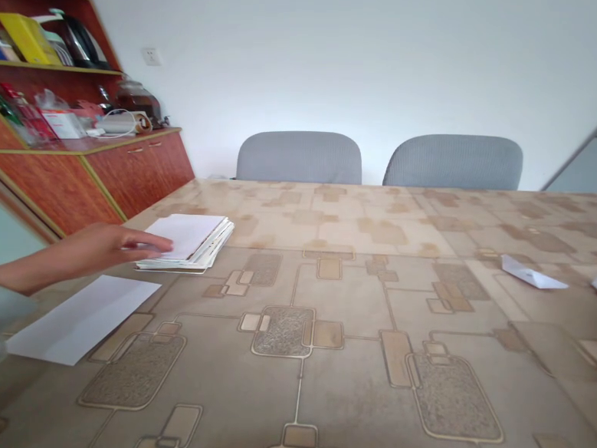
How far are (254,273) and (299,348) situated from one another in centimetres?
15.6

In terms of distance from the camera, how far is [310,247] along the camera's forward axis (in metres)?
0.432

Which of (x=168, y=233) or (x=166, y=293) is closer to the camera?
(x=166, y=293)

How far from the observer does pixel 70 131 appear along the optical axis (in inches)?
47.84

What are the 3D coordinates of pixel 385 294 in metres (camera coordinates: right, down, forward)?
(0.122, 0.131, 0.324)

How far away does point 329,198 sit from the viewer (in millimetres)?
641

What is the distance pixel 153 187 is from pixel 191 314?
4.516ft

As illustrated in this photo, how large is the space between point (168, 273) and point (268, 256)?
155mm

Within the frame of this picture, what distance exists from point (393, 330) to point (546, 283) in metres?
0.259

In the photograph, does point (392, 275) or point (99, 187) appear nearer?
point (392, 275)

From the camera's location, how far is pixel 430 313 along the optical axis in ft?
0.964

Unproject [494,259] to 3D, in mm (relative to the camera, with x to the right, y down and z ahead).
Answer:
(338, 82, 398)

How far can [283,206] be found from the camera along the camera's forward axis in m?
0.589

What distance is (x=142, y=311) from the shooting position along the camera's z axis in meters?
0.302

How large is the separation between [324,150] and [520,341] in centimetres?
72.9

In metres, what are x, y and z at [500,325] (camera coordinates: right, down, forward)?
(0.248, 0.165, 0.277)

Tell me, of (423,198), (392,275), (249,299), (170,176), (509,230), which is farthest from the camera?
(170,176)

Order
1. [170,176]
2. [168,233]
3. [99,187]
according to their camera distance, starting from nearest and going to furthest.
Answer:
[168,233] < [99,187] < [170,176]

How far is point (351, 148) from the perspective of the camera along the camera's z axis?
78.0 centimetres

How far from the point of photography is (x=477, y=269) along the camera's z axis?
1.224ft

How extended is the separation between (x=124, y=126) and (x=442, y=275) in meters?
1.709

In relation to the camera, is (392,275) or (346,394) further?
(392,275)

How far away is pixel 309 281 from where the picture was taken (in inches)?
13.85
